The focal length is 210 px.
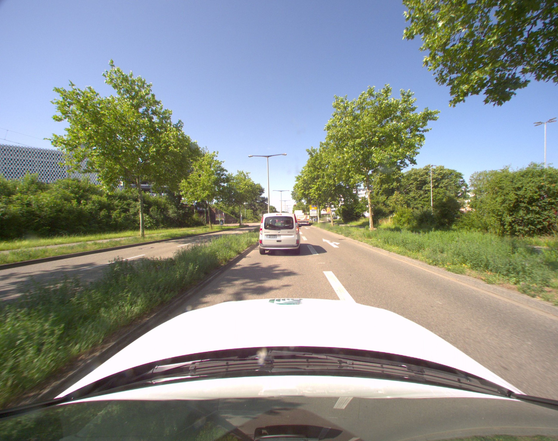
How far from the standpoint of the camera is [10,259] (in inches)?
302

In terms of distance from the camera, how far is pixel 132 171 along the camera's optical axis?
54.1 ft

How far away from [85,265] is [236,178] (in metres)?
41.4

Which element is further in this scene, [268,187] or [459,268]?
[268,187]

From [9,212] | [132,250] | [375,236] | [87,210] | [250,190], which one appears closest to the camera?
[132,250]

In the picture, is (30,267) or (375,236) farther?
(375,236)

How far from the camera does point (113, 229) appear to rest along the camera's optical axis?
87.9 feet

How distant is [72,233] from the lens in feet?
67.1

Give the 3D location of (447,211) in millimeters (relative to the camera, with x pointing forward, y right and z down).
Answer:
(17659, 13904, -679)

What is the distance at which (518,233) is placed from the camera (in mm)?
11717

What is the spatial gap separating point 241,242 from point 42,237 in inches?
789

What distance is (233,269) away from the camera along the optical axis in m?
6.30

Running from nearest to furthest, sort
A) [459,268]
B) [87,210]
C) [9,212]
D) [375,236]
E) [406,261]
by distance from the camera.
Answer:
[459,268], [406,261], [375,236], [9,212], [87,210]

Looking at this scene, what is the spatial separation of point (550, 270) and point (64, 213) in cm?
3168

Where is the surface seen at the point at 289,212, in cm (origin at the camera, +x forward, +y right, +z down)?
(842, 25, -28)

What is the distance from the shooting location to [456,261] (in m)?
5.77

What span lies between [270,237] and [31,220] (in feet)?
77.4

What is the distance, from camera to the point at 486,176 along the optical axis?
1261 cm

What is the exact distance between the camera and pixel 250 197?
4622 cm

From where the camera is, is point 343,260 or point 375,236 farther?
point 375,236

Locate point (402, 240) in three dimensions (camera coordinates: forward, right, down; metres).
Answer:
(9.03, 5.16, 0.92)

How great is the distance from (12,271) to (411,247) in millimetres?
13996

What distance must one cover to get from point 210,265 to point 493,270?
6.87 m
